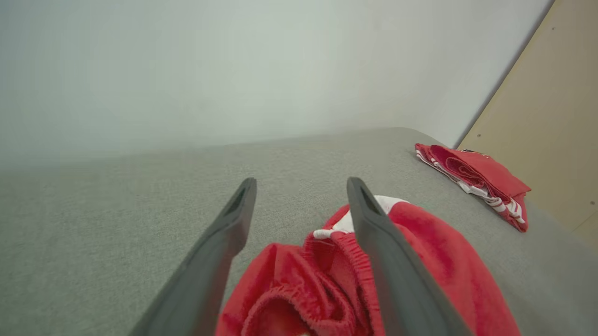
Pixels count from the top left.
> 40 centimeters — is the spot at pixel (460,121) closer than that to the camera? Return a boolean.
false
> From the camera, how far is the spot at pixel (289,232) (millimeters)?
About 208 millimeters from the camera.
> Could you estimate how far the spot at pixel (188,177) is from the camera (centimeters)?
Approximately 23.8 centimeters.
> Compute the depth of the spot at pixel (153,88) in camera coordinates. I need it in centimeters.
Its depth is about 34.6 centimeters.
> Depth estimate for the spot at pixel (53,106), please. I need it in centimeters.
29.4 centimeters from the camera.
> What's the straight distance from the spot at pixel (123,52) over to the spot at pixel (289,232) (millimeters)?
They're about 328 millimeters apart.
